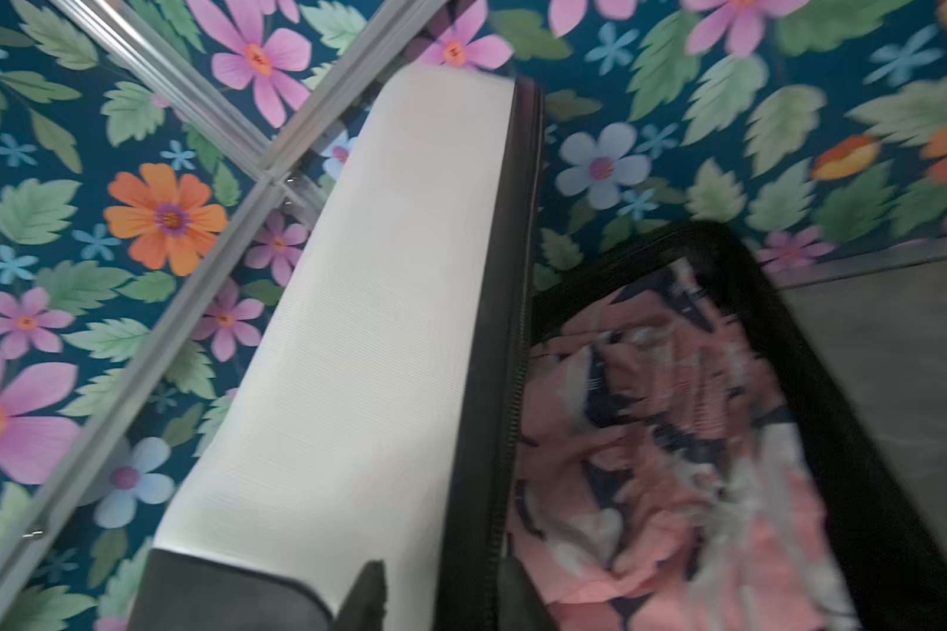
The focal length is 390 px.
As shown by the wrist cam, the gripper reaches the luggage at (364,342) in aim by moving up.
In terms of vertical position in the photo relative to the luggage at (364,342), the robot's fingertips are further down.
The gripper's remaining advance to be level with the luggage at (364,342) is 62 millimetres.
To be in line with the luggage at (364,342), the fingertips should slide 26 millimetres to the left.
